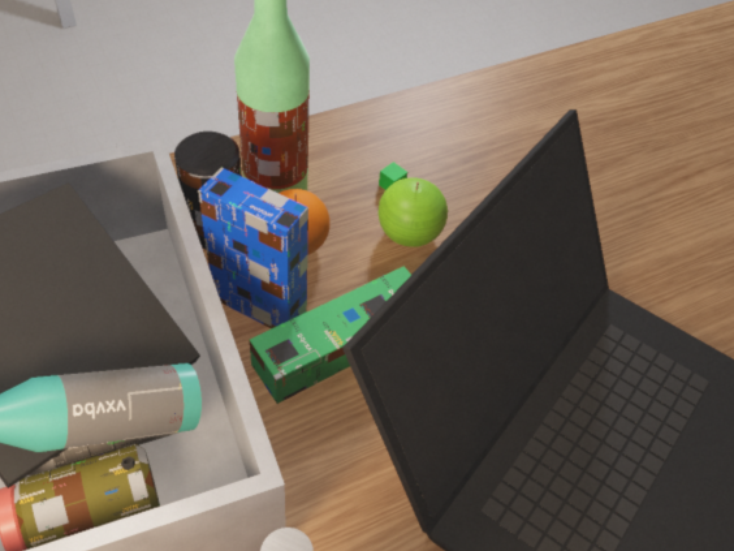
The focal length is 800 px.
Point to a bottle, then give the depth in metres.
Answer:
(272, 86), 0.788 metres

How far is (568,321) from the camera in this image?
0.818 m

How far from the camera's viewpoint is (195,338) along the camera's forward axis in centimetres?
81.0

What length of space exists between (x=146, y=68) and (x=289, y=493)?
70.05 inches

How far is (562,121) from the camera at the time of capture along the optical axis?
750mm

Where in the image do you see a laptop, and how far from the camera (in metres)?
[570, 412], 0.775 metres

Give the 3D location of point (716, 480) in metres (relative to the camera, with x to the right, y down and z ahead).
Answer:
(0.325, 0.190, 0.740)

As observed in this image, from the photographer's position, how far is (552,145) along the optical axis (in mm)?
739

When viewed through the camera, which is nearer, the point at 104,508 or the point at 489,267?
the point at 104,508

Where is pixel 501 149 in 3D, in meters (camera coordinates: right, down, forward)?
(0.173, -0.162, 1.028)

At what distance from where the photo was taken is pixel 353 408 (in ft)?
2.542

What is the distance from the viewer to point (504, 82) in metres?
1.115

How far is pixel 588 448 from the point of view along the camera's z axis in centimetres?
75.1

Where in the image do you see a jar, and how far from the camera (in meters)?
[74, 499], 0.632 meters

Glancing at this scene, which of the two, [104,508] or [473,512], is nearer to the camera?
[104,508]

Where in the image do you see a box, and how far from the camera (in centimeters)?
[255, 248], 73.7 centimeters

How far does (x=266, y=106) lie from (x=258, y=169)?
92 millimetres

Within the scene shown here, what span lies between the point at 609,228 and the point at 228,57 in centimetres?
159.6

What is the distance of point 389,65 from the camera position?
2309 millimetres

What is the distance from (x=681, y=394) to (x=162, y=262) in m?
0.558
